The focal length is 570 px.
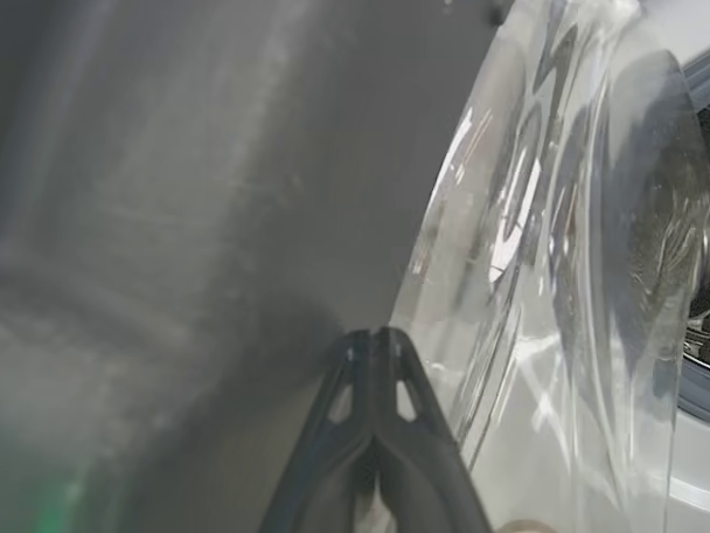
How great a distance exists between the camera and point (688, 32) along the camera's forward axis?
35.8 centimetres

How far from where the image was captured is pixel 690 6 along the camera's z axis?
35.2cm

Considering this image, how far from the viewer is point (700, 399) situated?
0.458 metres

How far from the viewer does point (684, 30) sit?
1.176ft
